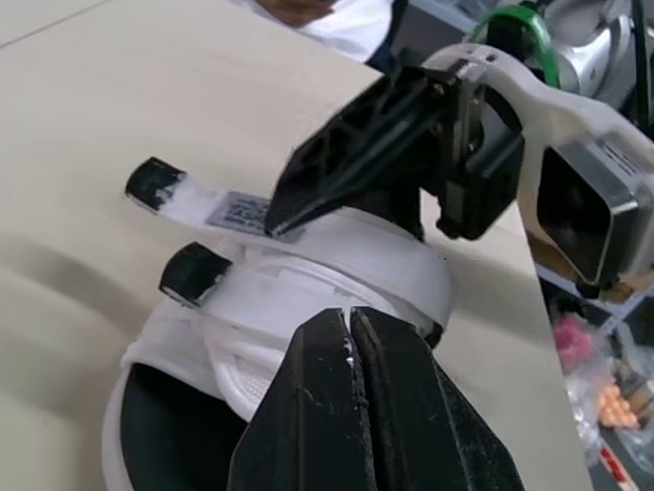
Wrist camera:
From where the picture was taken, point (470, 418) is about 0.069m away.
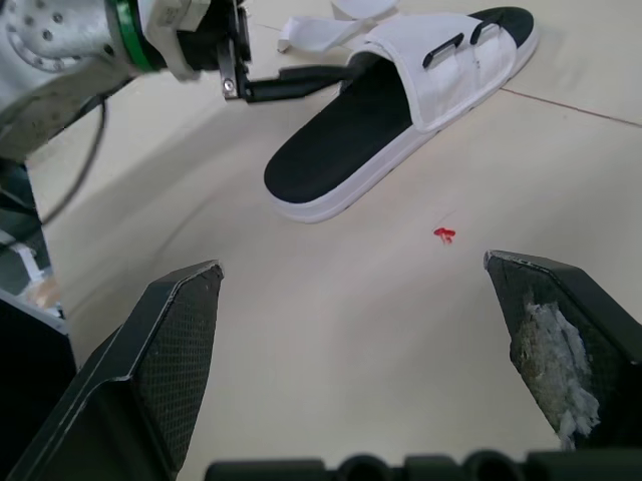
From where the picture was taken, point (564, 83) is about 0.281m away.
